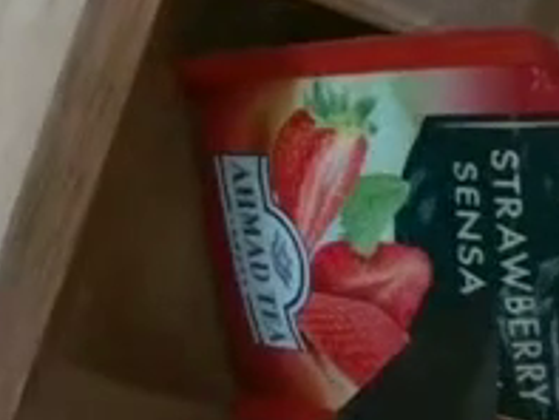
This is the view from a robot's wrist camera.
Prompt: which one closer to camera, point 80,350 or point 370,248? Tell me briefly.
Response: That's point 370,248.

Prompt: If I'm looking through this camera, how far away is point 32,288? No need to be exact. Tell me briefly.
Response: Its depth is about 126 millimetres.

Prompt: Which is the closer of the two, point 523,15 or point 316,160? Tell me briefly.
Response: It looks like point 316,160 is nearer.

